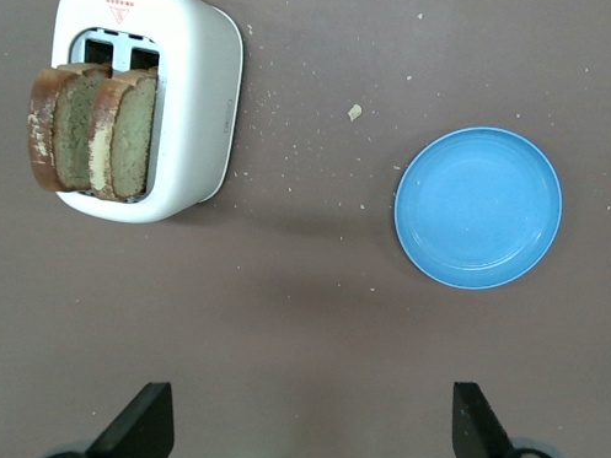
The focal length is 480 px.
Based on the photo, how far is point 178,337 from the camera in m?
0.671

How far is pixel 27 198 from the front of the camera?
646 millimetres

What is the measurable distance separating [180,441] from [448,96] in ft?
1.985

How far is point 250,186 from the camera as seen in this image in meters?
0.605

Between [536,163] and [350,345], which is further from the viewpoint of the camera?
[350,345]

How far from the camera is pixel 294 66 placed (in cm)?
56.1

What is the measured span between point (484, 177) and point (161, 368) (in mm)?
506

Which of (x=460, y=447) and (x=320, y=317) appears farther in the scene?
(x=320, y=317)

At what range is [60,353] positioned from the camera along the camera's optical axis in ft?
2.297

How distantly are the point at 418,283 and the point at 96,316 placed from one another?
17.28 inches

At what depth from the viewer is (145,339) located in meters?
0.678

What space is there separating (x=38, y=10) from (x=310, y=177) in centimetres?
38.0

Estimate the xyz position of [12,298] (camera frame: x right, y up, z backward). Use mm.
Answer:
(-400, -95, -687)

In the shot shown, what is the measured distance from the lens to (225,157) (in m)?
0.575

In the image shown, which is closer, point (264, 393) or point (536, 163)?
point (536, 163)

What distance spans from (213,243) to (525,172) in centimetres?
40.0

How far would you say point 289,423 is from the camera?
2.244ft

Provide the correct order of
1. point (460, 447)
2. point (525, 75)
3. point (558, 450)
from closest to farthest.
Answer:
point (460, 447) < point (525, 75) < point (558, 450)

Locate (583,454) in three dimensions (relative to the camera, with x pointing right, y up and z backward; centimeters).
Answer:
(38.7, -31.6, -64.1)

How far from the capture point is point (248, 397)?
2.236 ft

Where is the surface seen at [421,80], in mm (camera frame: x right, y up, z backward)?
(136, 175, -546)

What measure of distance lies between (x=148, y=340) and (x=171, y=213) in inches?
10.84

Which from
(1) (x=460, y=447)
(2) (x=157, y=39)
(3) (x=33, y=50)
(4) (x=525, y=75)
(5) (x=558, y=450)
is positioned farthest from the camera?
(5) (x=558, y=450)
